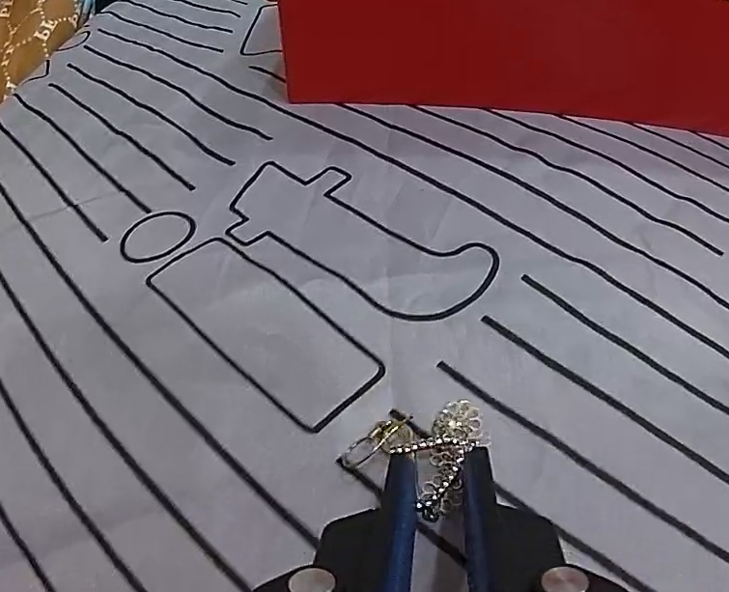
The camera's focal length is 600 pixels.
Prompt: For this image, determine the depth of the silver earring seen at (x=442, y=446).
Response: The silver earring seen at (x=442, y=446) is at a depth of 0.134 meters.

Prompt: Point (x=85, y=297) or point (x=452, y=499), farther from camera?
Response: Between point (x=85, y=297) and point (x=452, y=499), the object deeper in the scene is point (x=85, y=297).

Prompt: What is the distance between the camera and point (x=680, y=48)?
Response: Point (x=680, y=48) is at a depth of 0.194 meters.

Prompt: please estimate depth for the red open box seen at (x=544, y=45)
Response: The estimated depth of the red open box seen at (x=544, y=45) from the camera is 0.206 meters.

Prompt: the camera and point (x=716, y=582) less than 0.04 meters apart? (yes/no)
Response: No.

